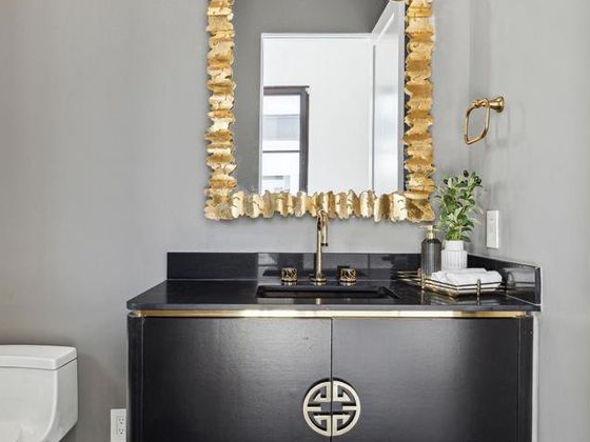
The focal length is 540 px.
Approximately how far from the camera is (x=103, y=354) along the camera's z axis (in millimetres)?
1965

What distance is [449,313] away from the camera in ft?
4.76

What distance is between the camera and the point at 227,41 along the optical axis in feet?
6.34

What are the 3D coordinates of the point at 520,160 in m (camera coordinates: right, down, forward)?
(0.64, -0.17, 1.55)

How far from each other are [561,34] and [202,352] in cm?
121

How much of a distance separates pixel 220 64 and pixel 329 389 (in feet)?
3.86

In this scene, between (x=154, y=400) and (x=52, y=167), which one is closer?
(x=154, y=400)

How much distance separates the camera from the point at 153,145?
6.47ft

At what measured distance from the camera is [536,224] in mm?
1473

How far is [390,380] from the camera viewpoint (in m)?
1.45

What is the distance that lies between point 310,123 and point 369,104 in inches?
9.0

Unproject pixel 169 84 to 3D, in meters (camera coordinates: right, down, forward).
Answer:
(-0.46, -0.50, 1.97)

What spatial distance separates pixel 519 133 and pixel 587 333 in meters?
0.58

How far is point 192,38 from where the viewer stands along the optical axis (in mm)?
1966

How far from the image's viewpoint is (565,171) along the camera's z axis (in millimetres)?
1338

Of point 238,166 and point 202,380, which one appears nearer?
point 202,380

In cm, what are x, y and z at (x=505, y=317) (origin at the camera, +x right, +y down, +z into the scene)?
(55, 25, 145)

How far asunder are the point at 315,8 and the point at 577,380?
145 cm

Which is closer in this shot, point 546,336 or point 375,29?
point 546,336

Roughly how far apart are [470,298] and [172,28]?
4.54ft

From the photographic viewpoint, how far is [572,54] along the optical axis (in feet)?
4.29
